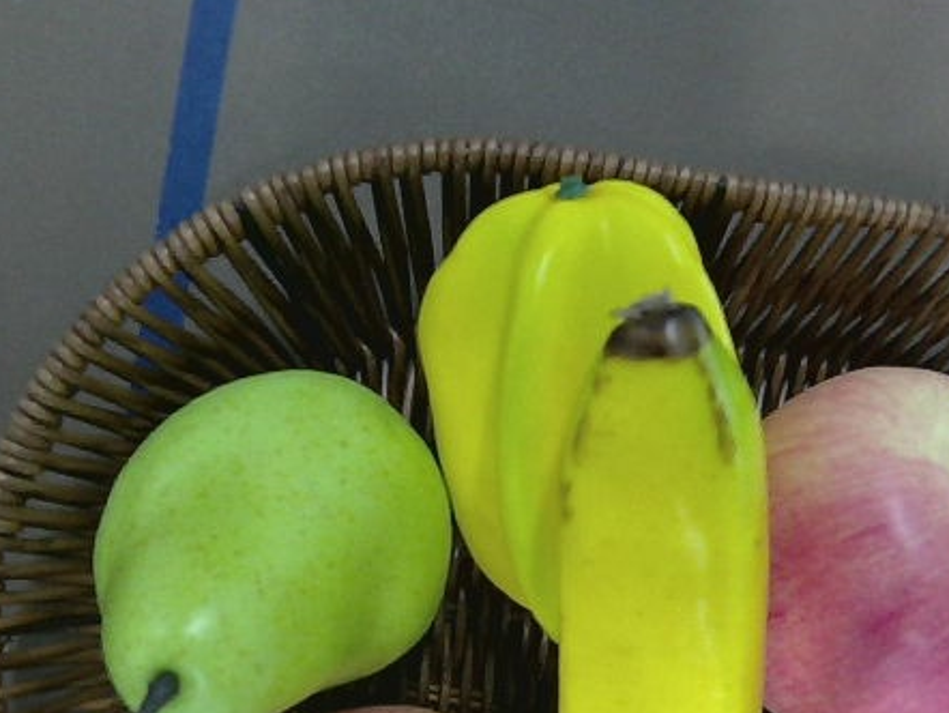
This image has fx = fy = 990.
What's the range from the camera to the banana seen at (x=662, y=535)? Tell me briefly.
That's 16.0 centimeters.

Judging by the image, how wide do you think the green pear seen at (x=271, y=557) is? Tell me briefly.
7.2 centimeters

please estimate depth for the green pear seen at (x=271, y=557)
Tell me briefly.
Maybe 17.4 centimeters.

